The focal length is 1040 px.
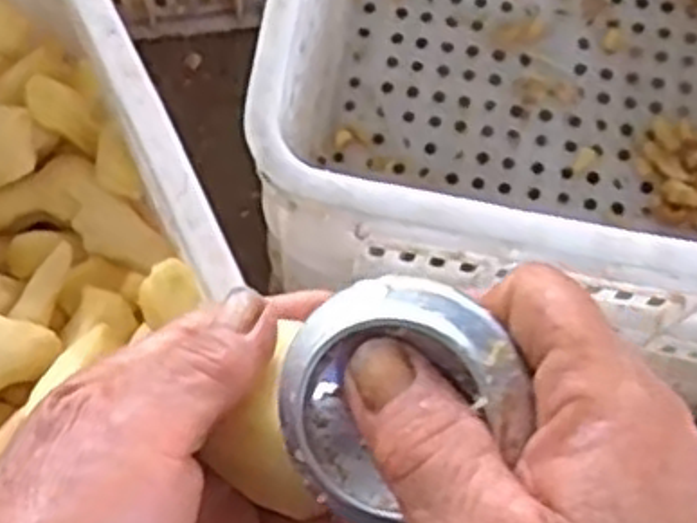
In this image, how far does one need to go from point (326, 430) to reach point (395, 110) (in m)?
0.547

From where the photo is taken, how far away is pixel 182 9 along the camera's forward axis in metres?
0.782

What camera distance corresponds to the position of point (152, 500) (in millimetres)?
231

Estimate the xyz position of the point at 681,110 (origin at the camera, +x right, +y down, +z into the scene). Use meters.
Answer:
(0.244, -0.110, 0.790)

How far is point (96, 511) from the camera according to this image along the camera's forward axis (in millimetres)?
225

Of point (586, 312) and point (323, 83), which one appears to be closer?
point (586, 312)

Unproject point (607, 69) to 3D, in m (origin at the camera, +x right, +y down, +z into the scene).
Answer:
(0.194, -0.144, 0.803)

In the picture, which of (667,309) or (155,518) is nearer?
(155,518)

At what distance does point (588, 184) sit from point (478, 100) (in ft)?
0.335

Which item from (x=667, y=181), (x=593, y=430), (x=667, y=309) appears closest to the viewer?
(x=593, y=430)

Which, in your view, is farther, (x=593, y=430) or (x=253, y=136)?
(x=253, y=136)

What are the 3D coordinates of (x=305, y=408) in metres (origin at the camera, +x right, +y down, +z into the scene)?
(-0.011, 0.036, 0.256)

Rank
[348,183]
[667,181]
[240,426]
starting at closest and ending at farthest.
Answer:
1. [240,426]
2. [348,183]
3. [667,181]

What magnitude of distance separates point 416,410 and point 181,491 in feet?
0.189

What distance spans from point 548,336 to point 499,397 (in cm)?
1.8

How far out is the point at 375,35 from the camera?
2.641ft

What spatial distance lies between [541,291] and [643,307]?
34.1cm

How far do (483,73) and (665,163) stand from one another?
0.484 ft

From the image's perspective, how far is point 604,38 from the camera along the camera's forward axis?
2.666 ft

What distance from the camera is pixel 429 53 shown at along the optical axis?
805mm

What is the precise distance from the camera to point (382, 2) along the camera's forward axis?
0.813 m

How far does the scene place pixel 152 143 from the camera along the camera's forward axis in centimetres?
47.0

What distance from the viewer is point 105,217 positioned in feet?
1.924
